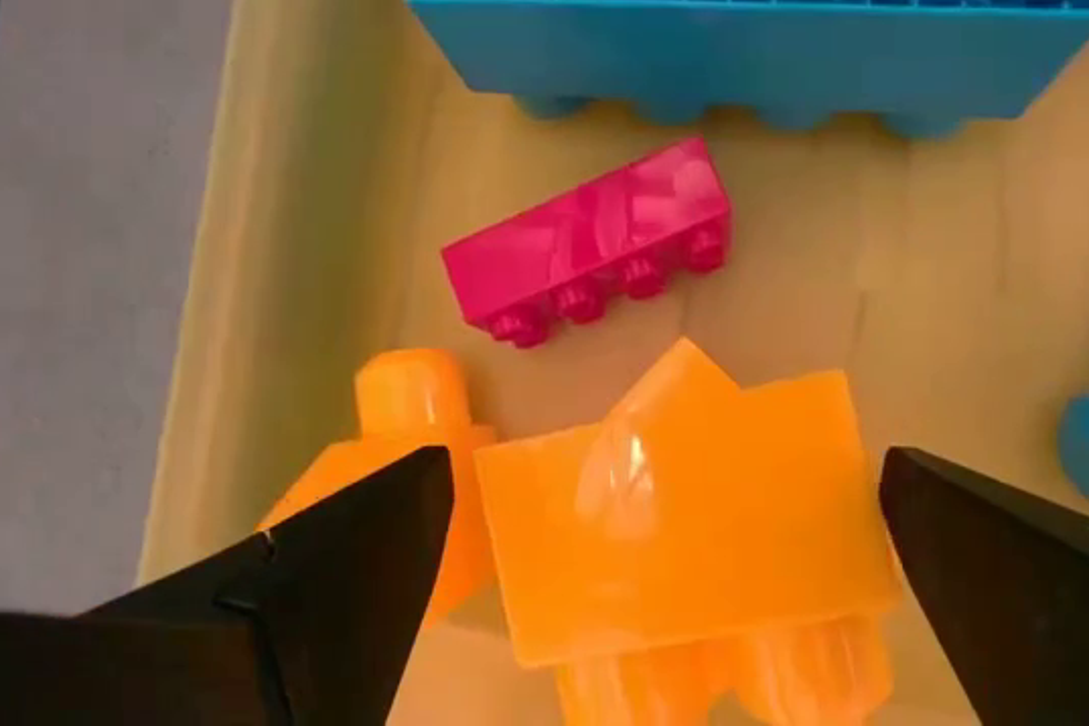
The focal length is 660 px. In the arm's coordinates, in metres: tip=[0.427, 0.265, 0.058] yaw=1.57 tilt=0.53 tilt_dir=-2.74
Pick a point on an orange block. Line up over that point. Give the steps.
Orange block: pixel (670, 501)
Where the gripper would land: (675, 481)
Error right in the picture ~ -0.001 m
Error up in the picture ~ -0.003 m
Picture right, in the arm's axes = (cos(yaw), sin(yaw)) = (cos(1.57), sin(1.57)) = (0.001, 1.000)
Picture up, in the arm's axes = (-sin(yaw), cos(yaw)) = (-1.000, 0.001)
Move = error right * picture right + error up * picture up = -0.001 * (0.001, 1.000) + (-0.003) * (-1.000, 0.001) = (0.003, -0.001) m
Goal = tip + move = (0.427, 0.265) + (0.003, -0.001) = (0.430, 0.264) m
Distance to move = sqrt(0.003**2 + (-0.001)**2) = 0.003 m
Lined up before the move (within 0.02 m)? 0.003 < 0.02, so yes
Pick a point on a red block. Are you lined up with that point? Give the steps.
Red block: pixel (593, 238)
Where the gripper would land: (675, 481)
Error right in the picture ~ -0.021 m
Error up in the picture ~ 0.051 m
Picture right, in the arm's axes = (cos(yaw), sin(yaw)) = (cos(1.57), sin(1.57)) = (0.001, 1.000)
Picture up, in the arm's axes = (-sin(yaw), cos(yaw)) = (-1.000, 0.001)
Move = error right * picture right + error up * picture up = -0.021 * (0.001, 1.000) + 0.051 * (-1.000, 0.001) = (-0.051, -0.021) m
Goal = tip + move = (0.427, 0.265) + (-0.051, -0.021) = (0.376, 0.244) m
Distance to move = sqrt((-0.051)**2 + (-0.021)**2) = 0.055 m
Lined up (within 0.02 m)? 0.055 >= 0.02, so no
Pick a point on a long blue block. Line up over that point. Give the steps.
Long blue block: pixel (751, 45)
Where the gripper would land: (675, 481)
Error right in the picture ~ 0.015 m
Error up in the picture ~ 0.083 m
Picture right, in the arm's axes = (cos(yaw), sin(yaw)) = (cos(1.57), sin(1.57)) = (0.001, 1.000)
Picture up, in the arm's axes = (-sin(yaw), cos(yaw)) = (-1.000, 0.001)
Move = error right * picture right + error up * picture up = 0.015 * (0.001, 1.000) + 0.083 * (-1.000, 0.001) = (-0.083, 0.015) m
Goal = tip + move = (0.427, 0.265) + (-0.083, 0.015) = (0.344, 0.280) m
Distance to move = sqrt((-0.083)**2 + 0.015**2) = 0.084 m
Lined up before the move (within 0.02 m)? 0.084 >= 0.02, so no
